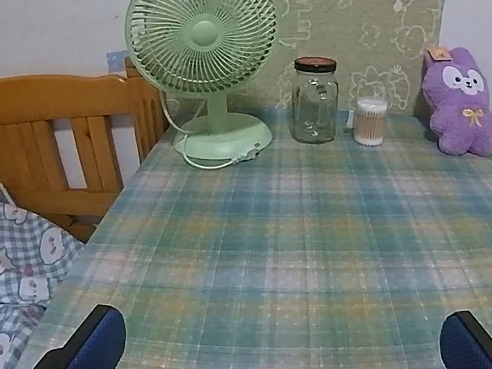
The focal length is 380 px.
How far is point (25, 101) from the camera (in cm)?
72.0
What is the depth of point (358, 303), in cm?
34.9
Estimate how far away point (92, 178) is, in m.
0.833
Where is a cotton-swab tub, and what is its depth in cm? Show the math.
Pixel: (370, 121)
Edge pixels: (366, 146), (372, 97)
Apparent size = sqrt((372 - 366)^2 + (146 - 97)^2) = 49 px
Physical size: about 8.7 cm
Distance from the camera = focal length * physical size / apparent size = 380 * 8.7 / 49 = 67.5 cm
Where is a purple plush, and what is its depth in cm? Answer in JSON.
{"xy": [462, 105], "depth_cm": 61.2}
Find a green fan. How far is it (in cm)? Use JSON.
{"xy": [209, 58], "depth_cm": 47.9}
